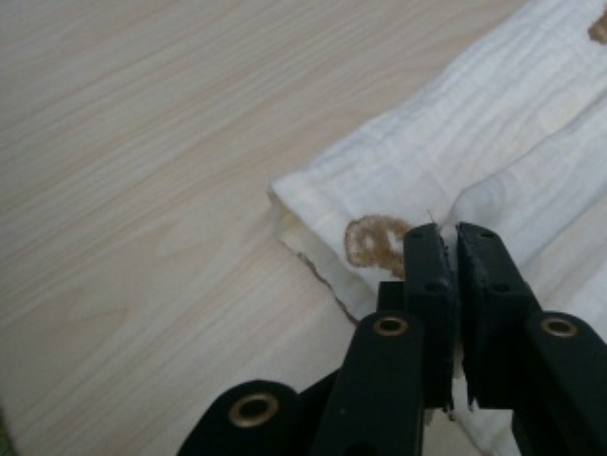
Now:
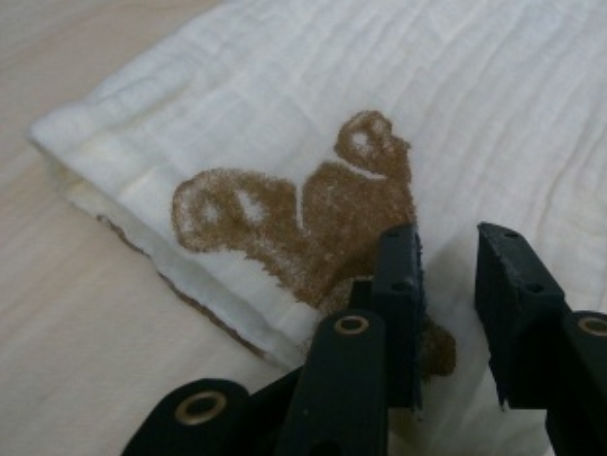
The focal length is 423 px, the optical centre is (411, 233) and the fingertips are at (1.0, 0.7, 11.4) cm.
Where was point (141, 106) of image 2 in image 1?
[332, 171]
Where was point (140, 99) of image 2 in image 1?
[332, 167]
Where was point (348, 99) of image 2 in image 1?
[472, 177]
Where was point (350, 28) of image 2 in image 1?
[477, 124]
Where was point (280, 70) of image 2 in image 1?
[424, 152]
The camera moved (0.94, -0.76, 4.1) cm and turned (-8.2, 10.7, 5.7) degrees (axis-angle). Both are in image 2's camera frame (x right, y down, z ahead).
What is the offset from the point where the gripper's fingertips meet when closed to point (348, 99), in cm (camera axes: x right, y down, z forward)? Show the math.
Match in image 1: (472, 177)
Lens distortion: small
Without the rotation = (472, 177) rotated by (8.2, -10.7, -5.7) degrees = (384, 112)
Shift in x = 384 − 348 = 36 px
Pixels from centre = 384 − 411 = -27 px
Depth = (focal length × move right − pixels from centre × move ahead) ÷ shift = (423 × 0.94 − (-27) × 4.1) ÷ 36 = (397.62 − (-110.7)) ÷ 36 = 508.32 ÷ 36 = 14.1 cm
Right of the camera = (x − centre x) × depth ÷ focal length = (348 − 411) × 14.1 ÷ 423 = -2.1 cm
Down from the camera = (y − centre y) × depth ÷ focal length = (99 − 233) × 14.1 ÷ 423 = -4.5 cm
From the fingertips = (right, down, depth) − fingertips = (-2.1, -4.5, 14.1) − (1.0, 0.7, 11.4) = (-3.1, -5.2, 2.7) cm
Between the fingers? no
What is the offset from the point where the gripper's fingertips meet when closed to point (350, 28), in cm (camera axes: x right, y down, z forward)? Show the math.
Match in image 1: (477, 124)
Lens distortion: small
Without the rotation = (477, 124) rotated by (8.2, -10.7, -5.7) degrees = (384, 55)
Shift in x = 384 − 350 = 34 px
Pixels from centre = 384 − 411 = -27 px
Depth = (focal length × move right − pixels from centre × move ahead) ÷ shift = (423 × 0.94 − (-27) × 4.1) ÷ 34 = (397.62 − (-110.7)) ÷ 34 = 508.32 ÷ 34 = 15.0 cm
Right of the camera = (x − centre x) × depth ÷ focal length = (350 − 411) × 15.0 ÷ 423 = -2.2 cm
Down from the camera = (y − centre y) × depth ÷ focal length = (28 − 233) × 15.0 ÷ 423 = -7.3 cm
From the fingertips = (right, down, depth) − fingertips = (-2.2, -7.3, 15.0) − (1.0, 0.7, 11.4) = (-3.2, -8.0, 3.6) cm
Between the fingers? no
